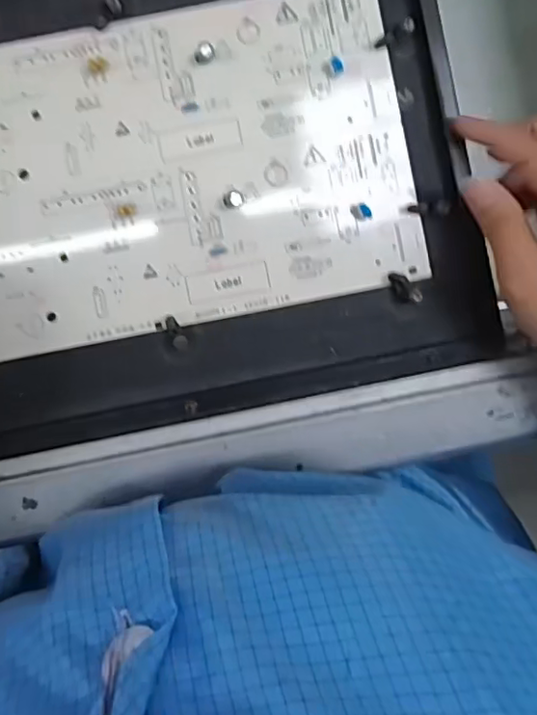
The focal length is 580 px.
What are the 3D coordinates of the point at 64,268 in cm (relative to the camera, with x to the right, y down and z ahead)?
(-11.6, -5.1, 30.9)

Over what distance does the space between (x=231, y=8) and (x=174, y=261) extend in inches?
5.78

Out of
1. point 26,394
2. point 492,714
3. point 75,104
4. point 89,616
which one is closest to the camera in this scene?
point 492,714

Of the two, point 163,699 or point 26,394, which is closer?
point 163,699

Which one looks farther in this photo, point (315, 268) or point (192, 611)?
point (315, 268)

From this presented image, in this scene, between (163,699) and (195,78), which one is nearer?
(163,699)

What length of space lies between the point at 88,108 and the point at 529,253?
0.240 metres

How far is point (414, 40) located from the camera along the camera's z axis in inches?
12.10

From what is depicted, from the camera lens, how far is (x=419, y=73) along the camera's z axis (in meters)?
0.314

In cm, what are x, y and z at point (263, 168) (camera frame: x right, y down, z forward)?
(-0.2, -10.8, 31.4)

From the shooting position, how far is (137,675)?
0.643 feet

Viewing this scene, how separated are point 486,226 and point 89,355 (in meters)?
0.223

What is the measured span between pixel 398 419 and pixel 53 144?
0.815 feet

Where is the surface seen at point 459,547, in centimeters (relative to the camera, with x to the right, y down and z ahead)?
(6.7, 6.5, 24.7)

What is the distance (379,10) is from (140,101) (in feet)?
0.475

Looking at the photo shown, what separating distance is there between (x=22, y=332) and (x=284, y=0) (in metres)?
0.240

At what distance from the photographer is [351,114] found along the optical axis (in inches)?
12.41

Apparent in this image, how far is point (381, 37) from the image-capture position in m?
0.307

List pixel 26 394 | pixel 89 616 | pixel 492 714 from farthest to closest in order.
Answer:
1. pixel 26 394
2. pixel 89 616
3. pixel 492 714

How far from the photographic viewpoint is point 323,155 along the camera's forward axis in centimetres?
31.8

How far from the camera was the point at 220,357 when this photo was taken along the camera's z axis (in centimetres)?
33.5

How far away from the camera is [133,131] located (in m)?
0.298

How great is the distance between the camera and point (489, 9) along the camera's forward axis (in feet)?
1.362
